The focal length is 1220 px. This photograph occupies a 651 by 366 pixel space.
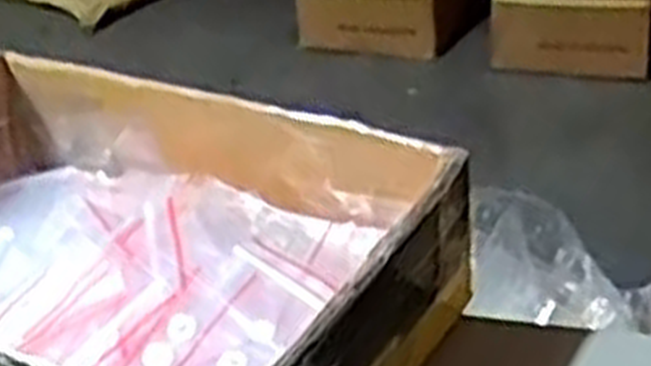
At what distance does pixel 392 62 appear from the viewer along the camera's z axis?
244.5 cm

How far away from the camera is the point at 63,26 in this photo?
2520 mm

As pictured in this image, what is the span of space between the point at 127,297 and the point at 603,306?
1.547ft

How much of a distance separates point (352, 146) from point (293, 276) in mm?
65

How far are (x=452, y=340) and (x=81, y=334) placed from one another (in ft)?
0.488

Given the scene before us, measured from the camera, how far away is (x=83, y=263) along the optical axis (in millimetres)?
487

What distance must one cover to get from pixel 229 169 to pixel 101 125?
75 millimetres

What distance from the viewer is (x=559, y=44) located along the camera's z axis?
7.539 ft

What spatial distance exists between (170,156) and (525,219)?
16.38 inches

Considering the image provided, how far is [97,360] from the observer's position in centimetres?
45.2

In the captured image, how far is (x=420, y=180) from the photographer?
0.496 metres

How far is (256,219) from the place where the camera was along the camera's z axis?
1.645 ft

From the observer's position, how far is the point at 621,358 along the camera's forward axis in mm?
477

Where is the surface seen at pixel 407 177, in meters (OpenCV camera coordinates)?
(0.033, -0.002, 0.500)

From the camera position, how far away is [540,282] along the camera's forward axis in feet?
2.964

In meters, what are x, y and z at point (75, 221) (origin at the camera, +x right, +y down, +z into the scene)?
(-0.106, 0.016, 0.519)

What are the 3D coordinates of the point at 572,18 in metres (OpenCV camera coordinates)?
(0.450, -0.297, 2.255)
